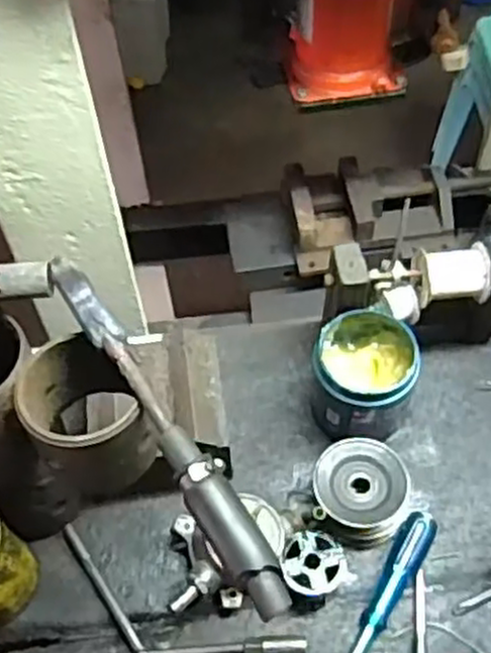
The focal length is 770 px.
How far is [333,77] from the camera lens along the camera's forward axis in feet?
2.78

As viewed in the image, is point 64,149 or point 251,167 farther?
point 251,167

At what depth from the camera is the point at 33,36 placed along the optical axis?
2.150 ft

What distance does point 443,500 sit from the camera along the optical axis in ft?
2.31

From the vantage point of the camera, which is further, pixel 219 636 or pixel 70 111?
pixel 70 111

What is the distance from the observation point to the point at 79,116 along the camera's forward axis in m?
0.73

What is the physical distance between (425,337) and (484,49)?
1.10 m

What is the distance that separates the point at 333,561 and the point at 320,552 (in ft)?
0.04

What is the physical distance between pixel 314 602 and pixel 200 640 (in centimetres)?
10.1

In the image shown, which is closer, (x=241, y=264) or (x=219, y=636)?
(x=219, y=636)

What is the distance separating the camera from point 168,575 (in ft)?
2.20

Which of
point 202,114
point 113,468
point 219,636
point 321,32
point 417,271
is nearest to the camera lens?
point 113,468

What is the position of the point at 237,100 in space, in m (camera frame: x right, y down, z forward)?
(-0.024, -0.710, 2.425)

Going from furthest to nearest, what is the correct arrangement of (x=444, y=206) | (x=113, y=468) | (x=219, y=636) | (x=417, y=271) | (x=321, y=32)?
1. (x=444, y=206)
2. (x=321, y=32)
3. (x=417, y=271)
4. (x=219, y=636)
5. (x=113, y=468)

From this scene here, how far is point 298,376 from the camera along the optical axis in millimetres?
772

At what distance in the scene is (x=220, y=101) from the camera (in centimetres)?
244.1

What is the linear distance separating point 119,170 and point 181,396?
55.9cm

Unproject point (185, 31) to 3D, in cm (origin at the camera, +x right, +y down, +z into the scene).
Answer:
(-19.1, -93.5, 245.0)

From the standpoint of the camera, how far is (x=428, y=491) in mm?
710

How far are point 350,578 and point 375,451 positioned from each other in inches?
4.39

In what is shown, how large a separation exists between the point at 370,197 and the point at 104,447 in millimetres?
639

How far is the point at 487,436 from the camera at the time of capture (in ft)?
2.40

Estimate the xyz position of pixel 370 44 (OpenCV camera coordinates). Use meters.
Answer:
(0.133, -0.300, 0.825)
